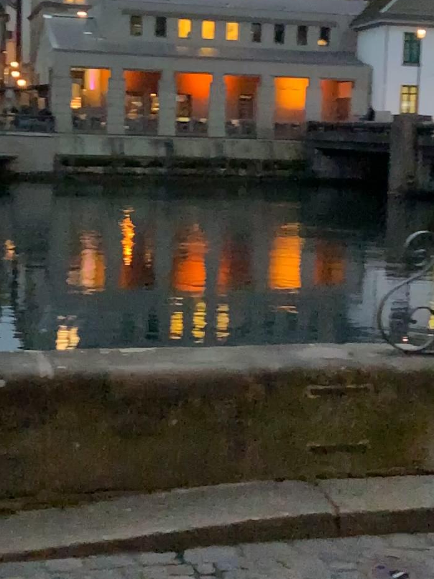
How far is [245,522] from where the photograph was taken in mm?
3794

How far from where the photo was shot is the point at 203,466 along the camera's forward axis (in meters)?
4.00

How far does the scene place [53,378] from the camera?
3.89m

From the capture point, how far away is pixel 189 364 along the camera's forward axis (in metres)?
4.07

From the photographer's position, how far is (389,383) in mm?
4211

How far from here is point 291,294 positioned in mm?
4258

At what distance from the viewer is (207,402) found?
158 inches
